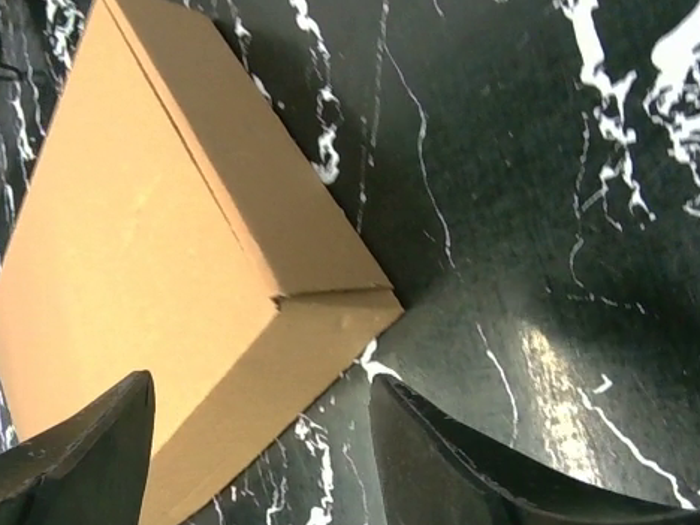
In which lateral direction, left or right, does the box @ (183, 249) sit relative to the gripper?

left

What is the depth value of the box (inches)?

8.9 in

